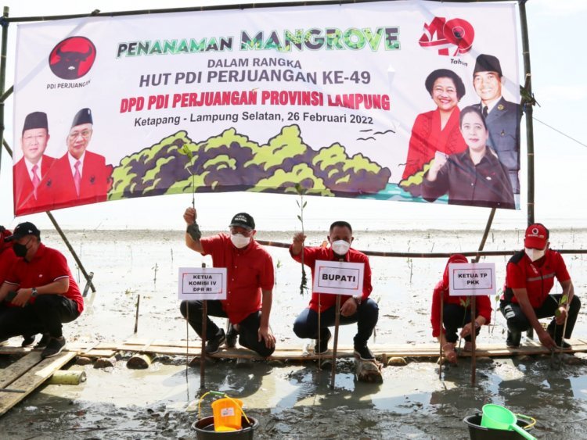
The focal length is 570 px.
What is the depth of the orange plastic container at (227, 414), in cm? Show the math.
Edges: (227, 396), (227, 431)
Actual size ≈ 20.7 cm
Apparent size = 431 - 396 = 35 px
Depth = focal length × actual size / apparent size = 570 × 20.7 / 35 = 337.1 cm
